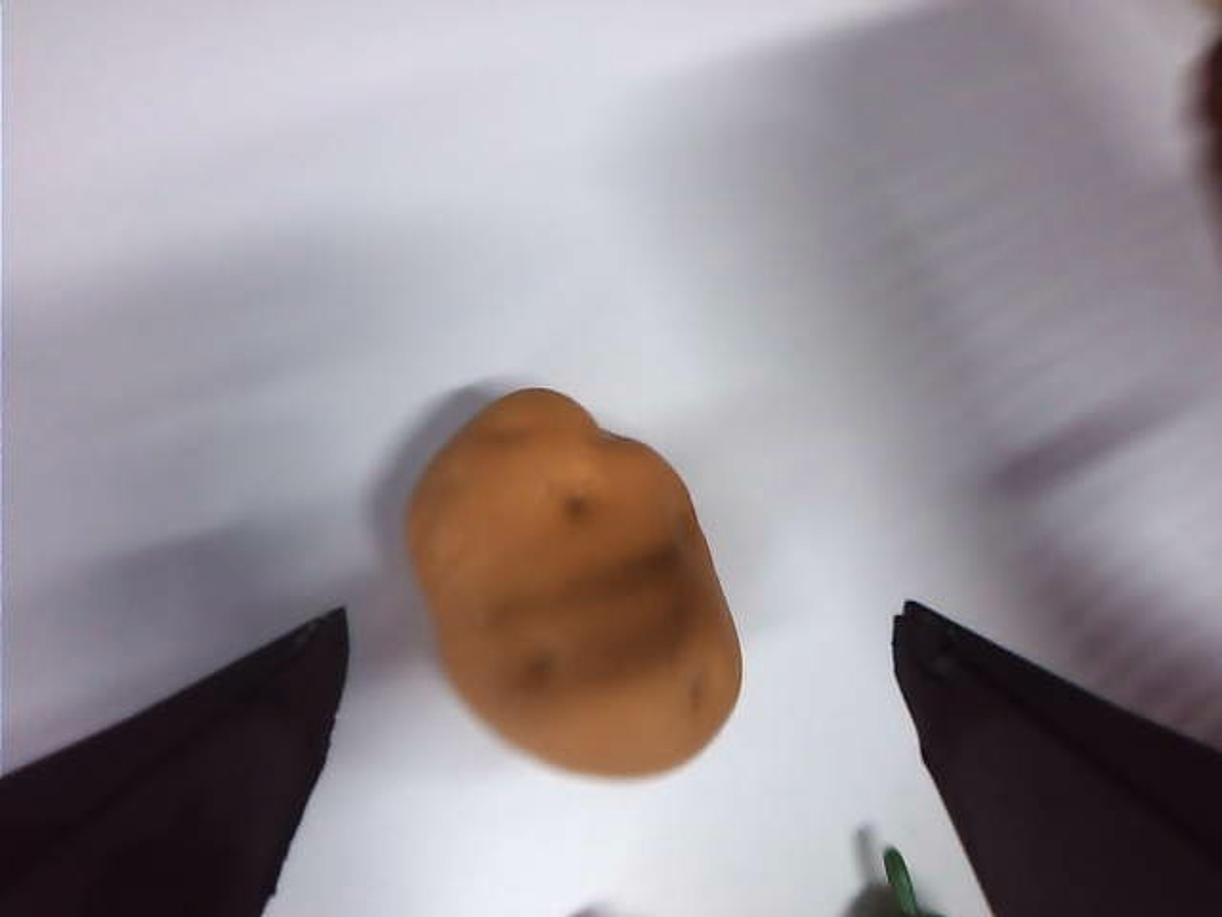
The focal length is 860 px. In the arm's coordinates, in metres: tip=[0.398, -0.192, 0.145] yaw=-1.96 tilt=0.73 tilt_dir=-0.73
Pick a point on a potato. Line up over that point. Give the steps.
Potato: pixel (575, 583)
Spot straight below the gripper: (549, 668)
Error right in the picture ~ 0.005 m
Error up in the picture ~ 0.018 m
Picture right, in the arm's axes = (cos(yaw), sin(yaw)) = (cos(-1.96), sin(-1.96)) = (-0.379, -0.925)
Picture up, in the arm's axes = (-sin(yaw), cos(yaw)) = (0.925, -0.379)
Move = error right * picture right + error up * picture up = 0.005 * (-0.379, -0.925) + 0.018 * (0.925, -0.379) = (0.015, -0.011) m
Target = tip + move = (0.398, -0.192) + (0.015, -0.011) = (0.413, -0.203) m
Length of the move = sqrt(0.015**2 + (-0.011)**2) = 0.019 m
Already lined up (within 0.02 m)? 0.019 < 0.02, so yes
